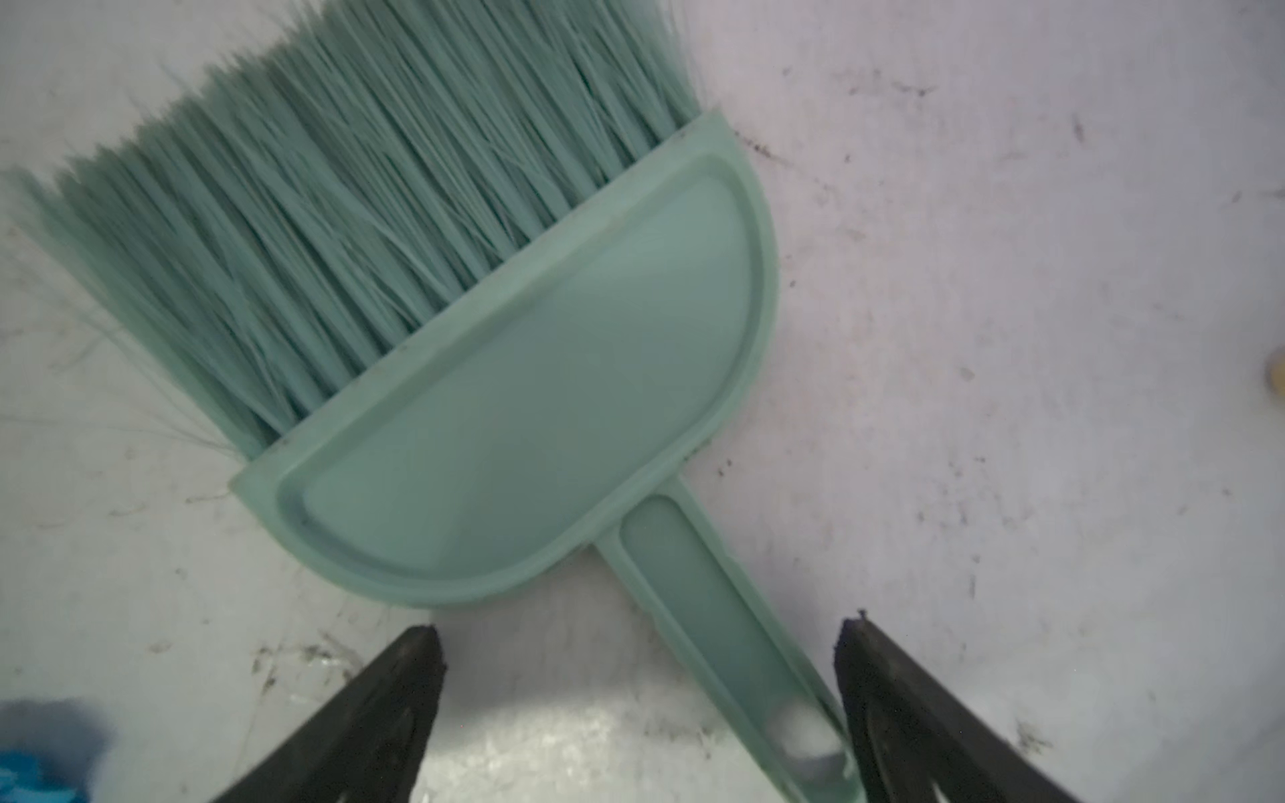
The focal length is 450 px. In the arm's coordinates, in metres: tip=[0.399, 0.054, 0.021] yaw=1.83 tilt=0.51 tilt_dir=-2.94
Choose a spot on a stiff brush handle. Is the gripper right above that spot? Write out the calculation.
Stiff brush handle: pixel (702, 605)
Where the gripper would land: (628, 631)
Offset right in the image ≈ 0.016 m
Offset up in the image ≈ 0.005 m
Image right, in the arm's axes = (cos(yaw), sin(yaw)) = (cos(1.83), sin(1.83)) = (-0.256, 0.967)
Image up, in the arm's axes = (-sin(yaw), cos(yaw)) = (-0.967, -0.256)
Move = offset right · image right + offset up · image up = 0.016 · (-0.256, 0.967) + 0.005 · (-0.967, -0.256) = (-0.009, 0.014) m
New position = tip + move = (0.399, 0.054) + (-0.009, 0.014) = (0.390, 0.068) m
Length of the move = √((-0.009)² + 0.014²) = 0.017 m
Lined up (within 0.02 m)? 0.017 < 0.02, so yes
